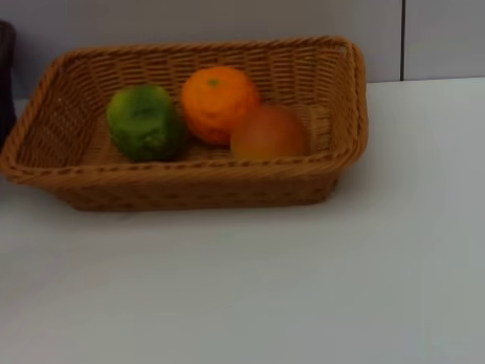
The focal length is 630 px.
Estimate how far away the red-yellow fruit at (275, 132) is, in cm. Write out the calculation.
Real span ≈ 6.3 cm
Opposite edges: (233, 132), (307, 132)
Span in pixels = 307 − 233 = 74 px
Distance from the camera = focal length × real span ÷ span in pixels = 630 × 6.3 ÷ 74 = 53.6 cm
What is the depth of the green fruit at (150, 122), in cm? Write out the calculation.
Real span ≈ 6.2 cm
Opposite edges: (108, 125), (182, 121)
Span in pixels = √((182 − 108)² + (125 − 121)²) = 74 px
Distance from the camera = focal length × real span ÷ span in pixels = 630 × 6.2 ÷ 74 = 52.8 cm
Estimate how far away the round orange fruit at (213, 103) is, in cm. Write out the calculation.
Real span ≈ 7.0 cm
Opposite edges: (192, 131), (240, 70)
Span in pixels = √((240 − 192)² + (131 − 70)²) = 78 px
Distance from the camera = focal length × real span ÷ span in pixels = 630 × 7.0 ÷ 78 = 56.5 cm
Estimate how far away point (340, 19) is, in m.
0.612
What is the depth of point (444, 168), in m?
0.566
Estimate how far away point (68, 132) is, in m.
0.586
